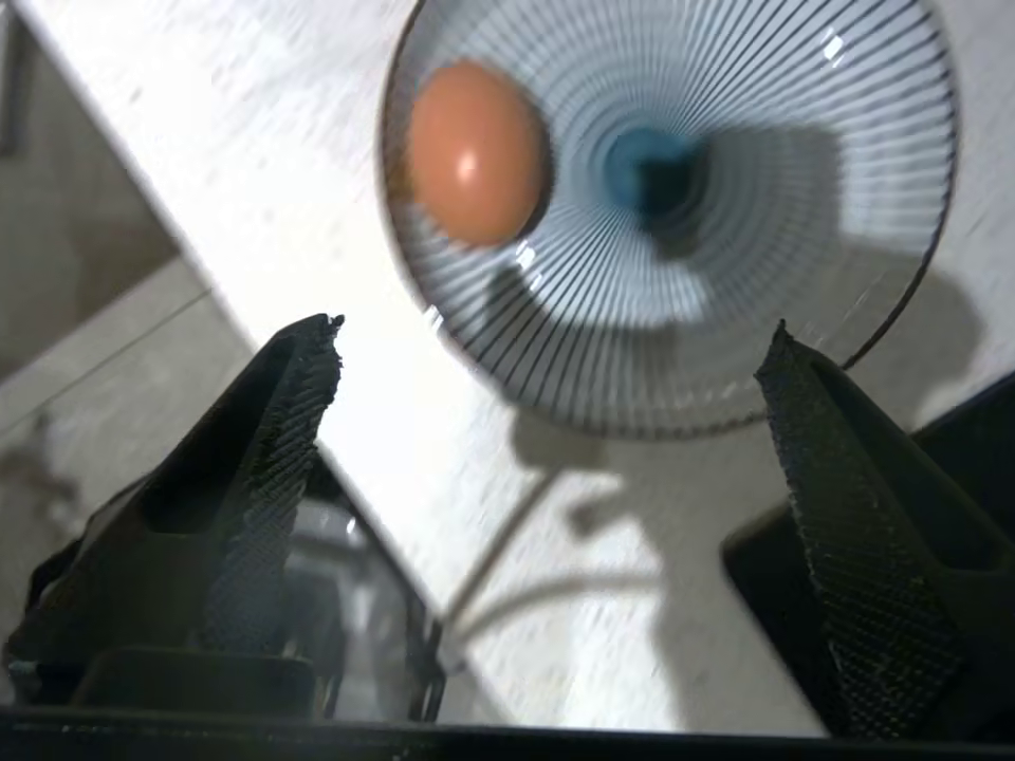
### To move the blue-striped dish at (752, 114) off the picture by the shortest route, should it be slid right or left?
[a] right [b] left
[a] right

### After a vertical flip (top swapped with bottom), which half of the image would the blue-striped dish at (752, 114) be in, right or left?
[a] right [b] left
[a] right

